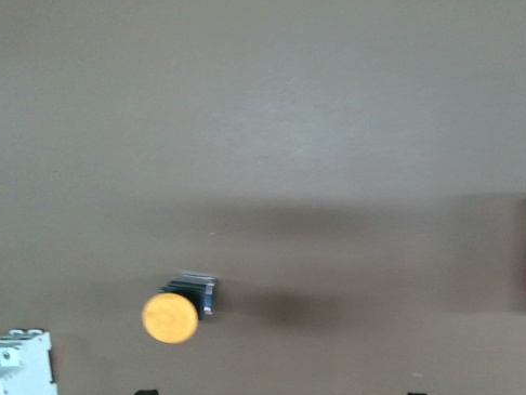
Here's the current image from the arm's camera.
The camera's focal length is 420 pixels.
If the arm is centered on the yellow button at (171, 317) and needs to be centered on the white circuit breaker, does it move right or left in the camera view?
left

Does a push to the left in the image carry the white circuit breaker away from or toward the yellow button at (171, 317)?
away from

